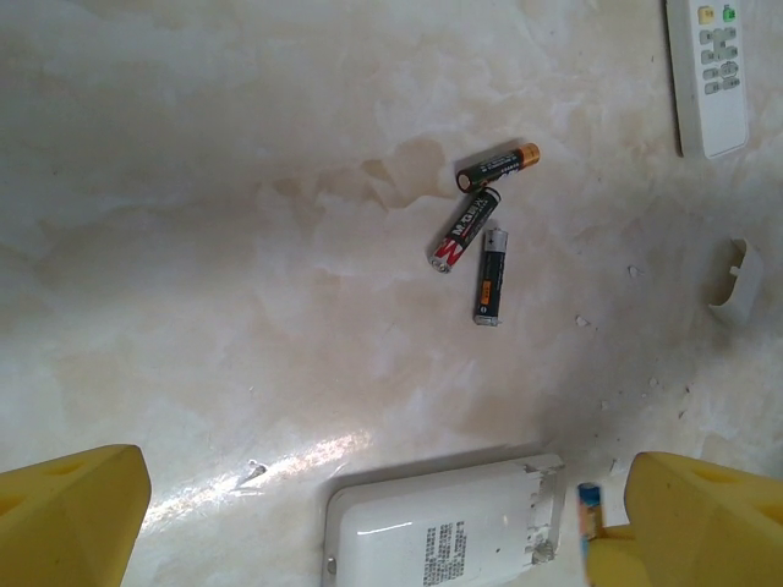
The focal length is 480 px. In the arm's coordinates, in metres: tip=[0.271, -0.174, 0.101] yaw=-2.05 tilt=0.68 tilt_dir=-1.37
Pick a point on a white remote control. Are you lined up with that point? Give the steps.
White remote control: at (705, 31)
Going straight down, the gripper lands at: (252, 383)
Gap right in the picture ~ 0.245 m
Gap up in the picture ~ 0.173 m
Picture right, in the arm's axes = (cos(yaw), sin(yaw)) = (cos(-2.05), sin(-2.05)) = (-0.461, -0.887)
Picture up, in the arm's axes = (-sin(yaw), cos(yaw)) = (0.887, -0.461)
Move = gap right * picture right + gap up * picture up = 0.245 * (-0.461, -0.887) + 0.173 * (0.887, -0.461) = (0.041, -0.297) m
Target = tip + move = (0.271, -0.174) + (0.041, -0.297) = (0.312, -0.471) m
Length of the move = sqrt(0.041**2 + (-0.297)**2) = 0.300 m
Lined up (within 0.02 m)? 0.300 >= 0.02, so no
